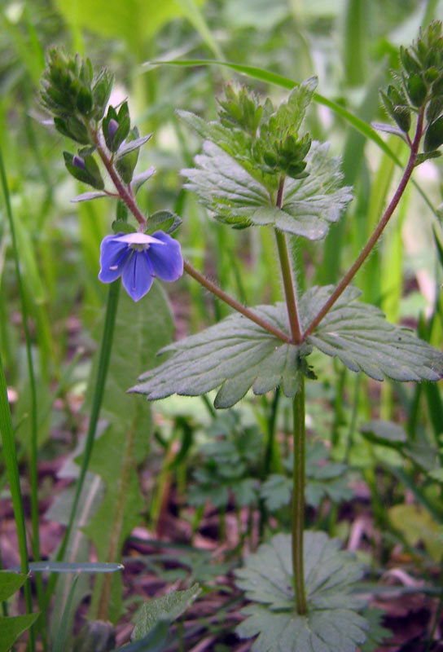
closer to camera: the plant stem at <93, 416> or the green leaf at <125, 430>? Tell me briefly.
=> The plant stem is nearer.
Find the distance between the serrated leaf at <228, 361> and the camera. (in meters) A rough figure will do. Tell me briefly.
=> Maybe 0.11 metres.
Length of the serrated leaf at <228, 361> in meters? A rough figure will do. Tell me briefly.
=> around 0.02 metres
Tell me how far into the scene the hairy stem at <299, 499> sits, measured from the camera. (in meters) A rough figure will do. Tell me briefly.
=> Its depth is about 0.12 metres.
